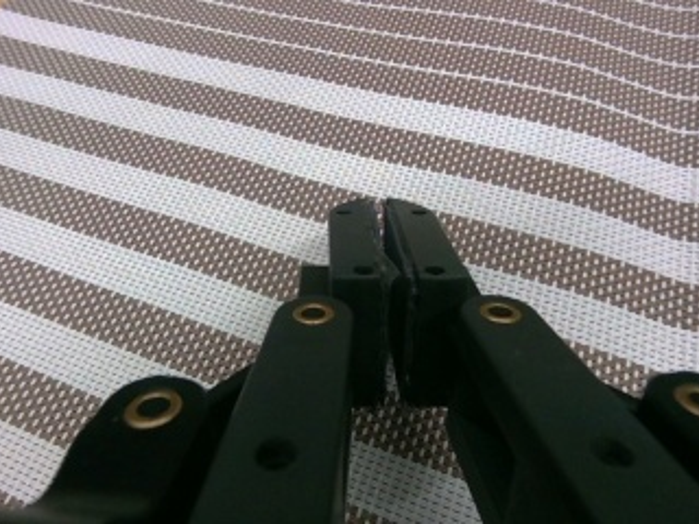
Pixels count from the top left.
(1) Which is further off, the spot at (287, 239) or the spot at (298, 103)?
Solution: The spot at (298, 103)
(2) Find which of the spot at (90, 387) and the spot at (143, 215) lies farther from the camera.
Solution: The spot at (143, 215)
(3) From the camera, how far is the spot at (162, 256)?
Solution: 14.4 centimeters
(4) Let me know the depth of the spot at (555, 221).
Solution: 13.9 centimeters
(5) Depth estimate for the spot at (232, 92), please.
Solution: 17.4 centimeters
(6) Next, the distance between the spot at (287, 239) and the spot at (162, 256).
Solution: 3.8 centimeters
(7) What distance is there between the spot at (143, 215) and the spot at (298, 103)?
Solution: 6.6 centimeters
